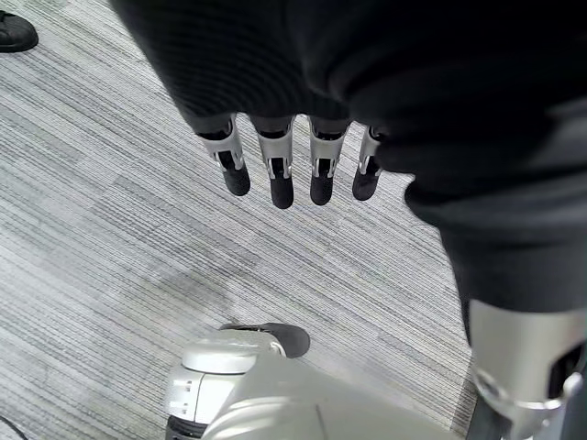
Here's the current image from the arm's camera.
How far is pixel [16, 283] to pixel [368, 257]?
(a) 5.7 inches (b) 24.4 inches (c) 9.3 inches (d) 15.0 inches
b
How far is pixel [271, 403] to pixel [38, 230]?
(a) 127.7 inches (b) 71.0 inches (c) 22.0 inches (d) 39.5 inches
c
How far is pixel [263, 114] to pixel [260, 81]? Report lengths in inches.
0.5 inches
Depth to pixel [271, 403], please.
(a) 10.6 inches (b) 19.2 inches (c) 5.9 inches
c
Of the two, pixel [260, 81] and pixel [38, 230], which one is farther back?
(a) pixel [260, 81] (b) pixel [38, 230]
b
